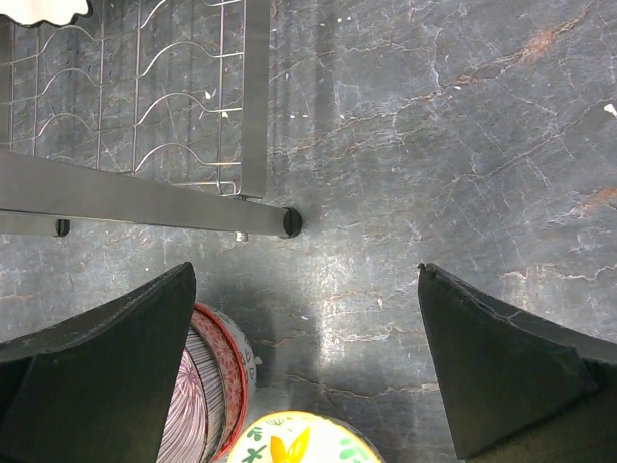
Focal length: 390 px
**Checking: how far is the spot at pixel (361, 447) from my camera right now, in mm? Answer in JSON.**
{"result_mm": 218}

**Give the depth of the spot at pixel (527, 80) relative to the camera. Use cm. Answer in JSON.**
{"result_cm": 23.9}

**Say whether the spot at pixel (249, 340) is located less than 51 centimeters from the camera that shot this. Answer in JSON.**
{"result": true}

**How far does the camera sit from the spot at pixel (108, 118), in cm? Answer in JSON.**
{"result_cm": 38.4}

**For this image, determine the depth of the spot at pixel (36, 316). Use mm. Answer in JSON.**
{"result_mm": 420}

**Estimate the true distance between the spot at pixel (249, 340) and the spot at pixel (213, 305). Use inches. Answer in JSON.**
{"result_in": 1.7}

